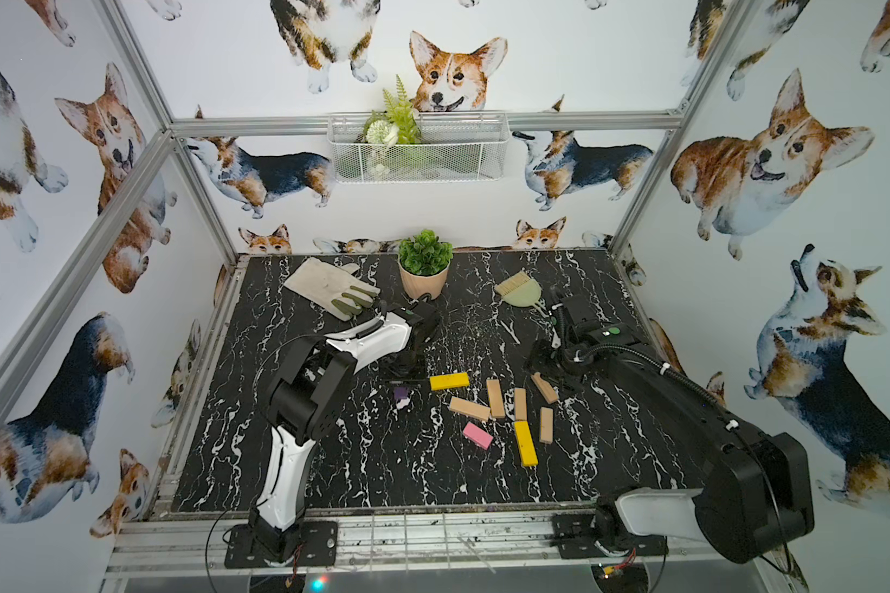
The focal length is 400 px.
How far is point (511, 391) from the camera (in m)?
0.95
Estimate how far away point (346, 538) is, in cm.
76.6
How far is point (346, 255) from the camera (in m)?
1.26
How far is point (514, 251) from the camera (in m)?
1.26
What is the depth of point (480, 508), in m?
0.80
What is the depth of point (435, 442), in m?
0.88
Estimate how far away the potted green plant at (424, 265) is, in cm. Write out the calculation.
Endpoints: (399, 265), (449, 265)
Physical span ≈ 12.9 cm
Apparent span = 449 − 399 = 50 px
Distance from the camera = focal length × physical span ÷ apparent span = 400 × 12.9 ÷ 50 = 103.2 cm
